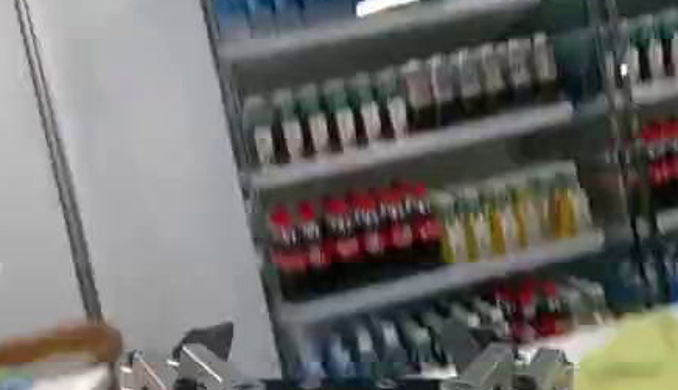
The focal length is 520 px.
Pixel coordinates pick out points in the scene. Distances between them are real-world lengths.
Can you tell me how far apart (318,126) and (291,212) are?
24.6 centimetres

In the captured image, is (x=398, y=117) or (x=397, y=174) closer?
(x=398, y=117)

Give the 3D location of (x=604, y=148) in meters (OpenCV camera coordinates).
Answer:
(0.682, -0.120, 1.367)

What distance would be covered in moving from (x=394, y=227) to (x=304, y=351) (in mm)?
434

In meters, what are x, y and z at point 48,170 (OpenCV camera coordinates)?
(-1.017, -0.088, 1.735)

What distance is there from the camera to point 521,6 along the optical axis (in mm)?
1472

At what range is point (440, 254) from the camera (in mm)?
1401

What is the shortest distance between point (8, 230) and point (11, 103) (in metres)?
0.45

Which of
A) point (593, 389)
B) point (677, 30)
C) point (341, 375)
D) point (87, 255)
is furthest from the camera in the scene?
point (87, 255)

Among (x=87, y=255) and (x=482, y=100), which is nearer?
(x=482, y=100)

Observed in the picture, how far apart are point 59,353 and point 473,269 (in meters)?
1.24

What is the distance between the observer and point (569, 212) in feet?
4.68

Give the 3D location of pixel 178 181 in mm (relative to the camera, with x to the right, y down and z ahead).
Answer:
(-571, -49, 1788)

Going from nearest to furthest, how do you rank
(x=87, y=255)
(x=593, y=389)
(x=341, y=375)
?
(x=593, y=389) → (x=341, y=375) → (x=87, y=255)

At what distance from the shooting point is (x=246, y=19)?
1.34 metres

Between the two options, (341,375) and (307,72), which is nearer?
(341,375)

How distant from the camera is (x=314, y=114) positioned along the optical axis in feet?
4.38

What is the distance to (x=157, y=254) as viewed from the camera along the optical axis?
1780mm

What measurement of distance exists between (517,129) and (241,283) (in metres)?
1.04

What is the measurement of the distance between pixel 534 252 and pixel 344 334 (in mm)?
559

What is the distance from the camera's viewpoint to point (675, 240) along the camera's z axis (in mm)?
1622

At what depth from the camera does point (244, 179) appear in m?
1.18

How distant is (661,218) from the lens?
141.7 centimetres
